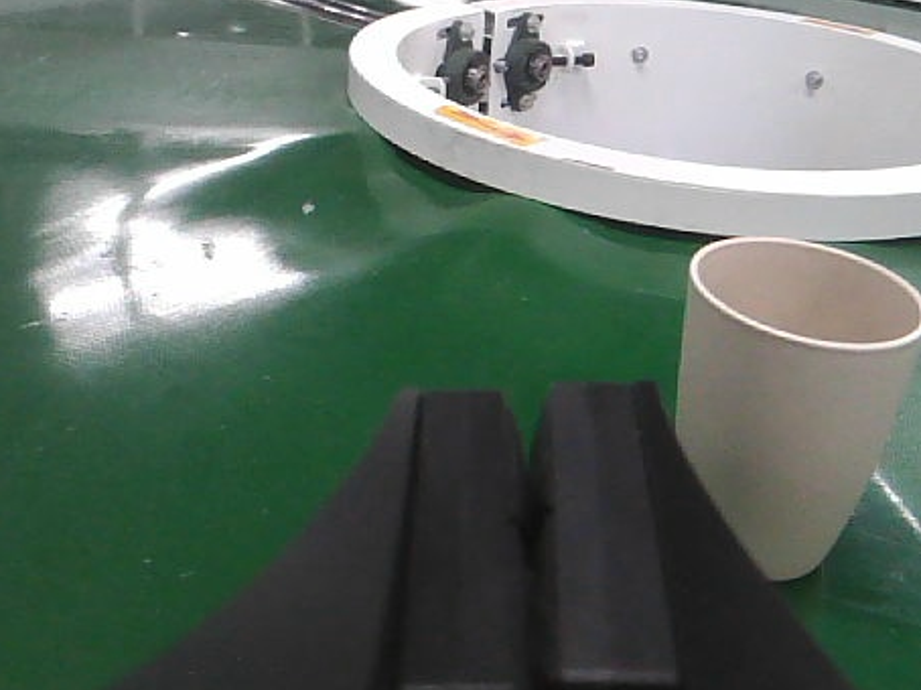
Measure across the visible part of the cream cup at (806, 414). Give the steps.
Actual size: about 6.9 cm
Edge pixels: (680, 369), (885, 442)
Size in the image = sqrt((885 - 680)^2 + (442 - 369)^2) = 218 px
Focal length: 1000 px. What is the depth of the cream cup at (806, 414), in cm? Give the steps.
Depth = focal length * actual size / size in the image = 1000 * 6.9 / 218 = 31.7 cm
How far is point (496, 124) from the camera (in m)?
0.657
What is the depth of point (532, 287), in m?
0.532
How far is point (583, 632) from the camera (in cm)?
7.9
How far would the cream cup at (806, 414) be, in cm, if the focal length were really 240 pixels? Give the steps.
Depth = focal length * actual size / size in the image = 240 * 6.9 / 218 = 7.6 cm
